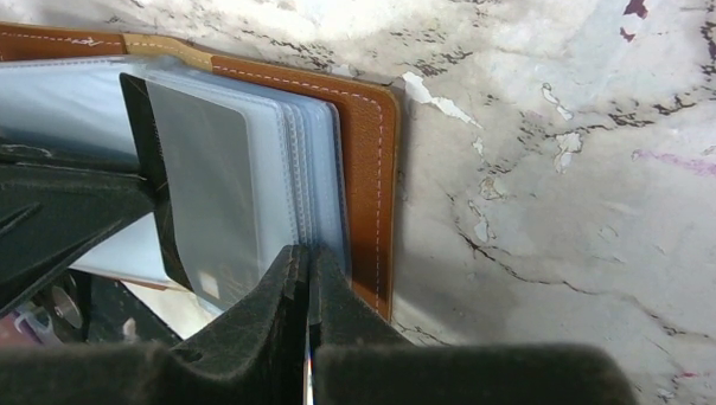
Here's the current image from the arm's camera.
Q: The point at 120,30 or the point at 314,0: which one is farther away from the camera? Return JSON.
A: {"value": "point at 120,30"}
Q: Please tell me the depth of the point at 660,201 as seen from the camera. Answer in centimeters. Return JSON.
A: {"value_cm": 10.0}
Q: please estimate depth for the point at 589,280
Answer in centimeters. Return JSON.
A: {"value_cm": 11.5}
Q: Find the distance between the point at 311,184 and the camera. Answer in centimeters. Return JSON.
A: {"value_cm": 13.3}
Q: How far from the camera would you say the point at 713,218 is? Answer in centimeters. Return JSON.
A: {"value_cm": 9.6}
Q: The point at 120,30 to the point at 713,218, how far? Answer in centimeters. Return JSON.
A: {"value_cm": 17.6}
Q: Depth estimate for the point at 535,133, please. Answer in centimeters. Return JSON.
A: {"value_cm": 10.8}
